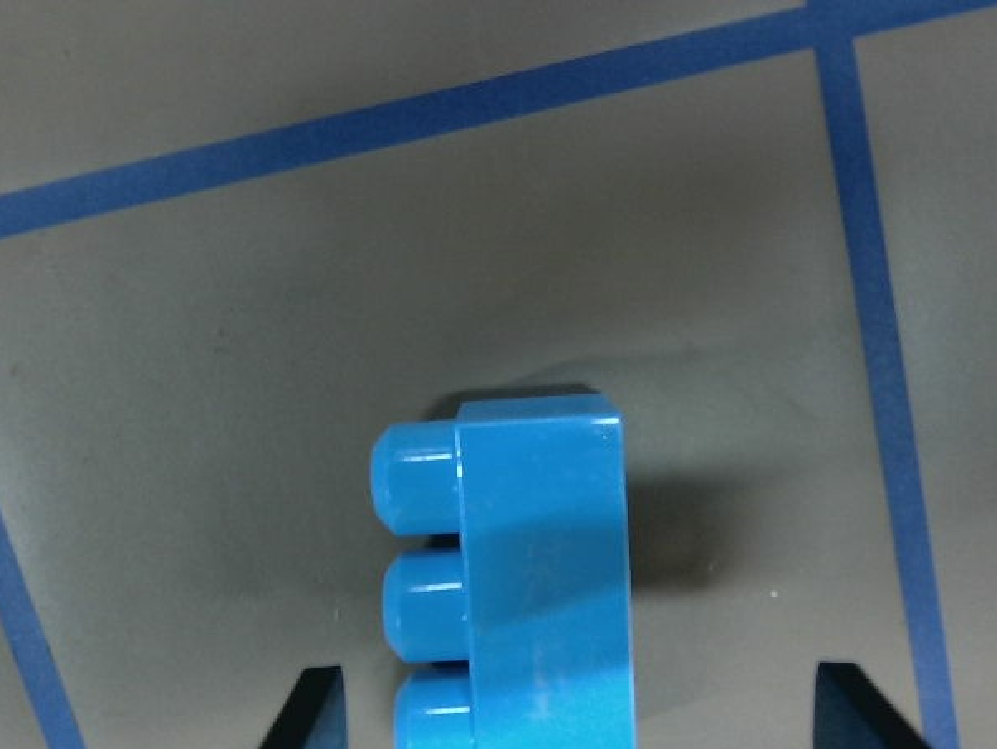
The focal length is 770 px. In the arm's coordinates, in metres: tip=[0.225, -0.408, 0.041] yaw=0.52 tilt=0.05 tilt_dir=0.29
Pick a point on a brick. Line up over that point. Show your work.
Brick: at (522, 595)
Where the gripper would land: (576, 637)
Error right in the picture ≈ -0.012 m
Error up in the picture ≈ 0.011 m
Picture right, in the arm's axes = (cos(yaw), sin(yaw)) = (cos(0.52), sin(0.52)) = (0.868, 0.497)
Picture up, in the arm's axes = (-sin(yaw), cos(yaw)) = (-0.497, 0.868)
Move = error right × picture right + error up × picture up = -0.012 × (0.868, 0.497) + 0.011 × (-0.497, 0.868) = (-0.016, 0.004) m
New position = tip + move = (0.225, -0.408) + (-0.016, 0.004) = (0.209, -0.404) m
Length of the move = √((-0.016)² + 0.004²) = 0.016 m
Lined up before the move (within 0.02 m)? 0.016 < 0.02, so yes
